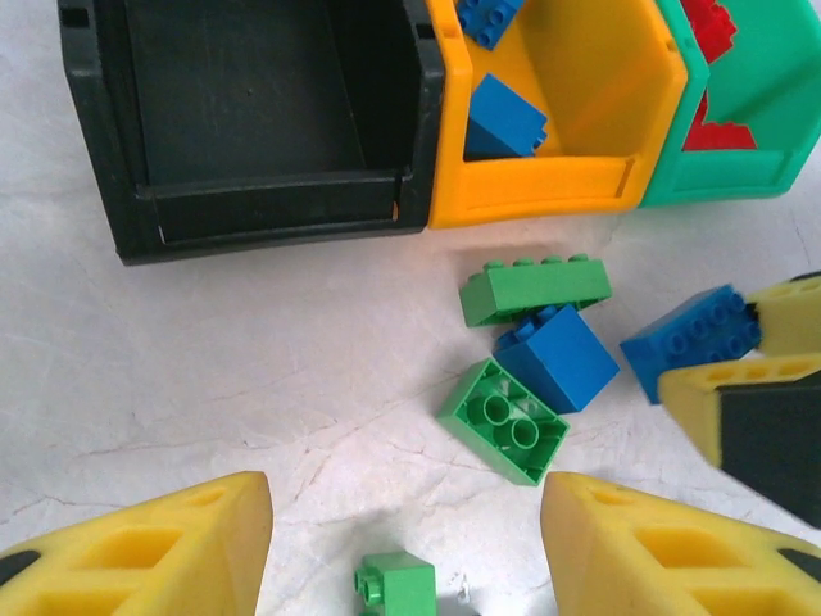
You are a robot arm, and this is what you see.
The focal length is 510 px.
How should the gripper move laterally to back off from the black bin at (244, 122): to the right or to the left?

right

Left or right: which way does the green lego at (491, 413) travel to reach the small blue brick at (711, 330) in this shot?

right

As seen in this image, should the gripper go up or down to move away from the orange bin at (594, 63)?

down

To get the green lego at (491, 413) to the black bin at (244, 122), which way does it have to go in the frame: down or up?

up

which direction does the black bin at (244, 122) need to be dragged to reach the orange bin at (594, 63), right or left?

right

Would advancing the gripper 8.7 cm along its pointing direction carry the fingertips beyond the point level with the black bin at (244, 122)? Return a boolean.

false

